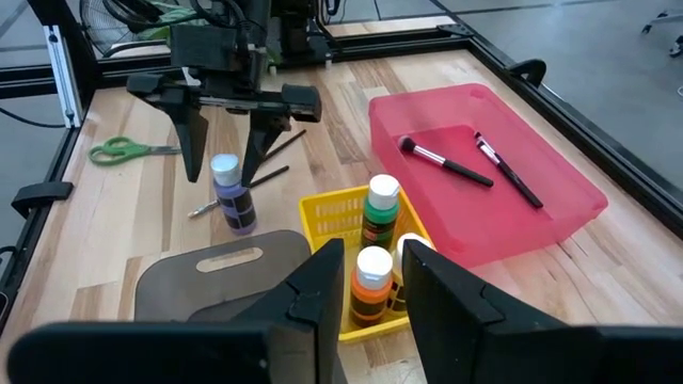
Prompt: To stack the white cap at (382, 196) on top of the bottle at (233, 195), which way across the picture must the white cap at (382, 196) be moved, right or left?
Response: Left.

Prompt: To centre the red tray at (485, 225) in the next shot, should the wrist yaw left or right?
Response: Right.

Prompt: If I exchange the positions of the white cap at (382, 196) and the bottle at (233, 195), which way does the white cap at (382, 196) travel in this photo, right or left?
Response: Left.

Prompt: To retreat from the red tray at (485, 225), should a gripper at the image's centre head left or right in the picture?
Response: Left.

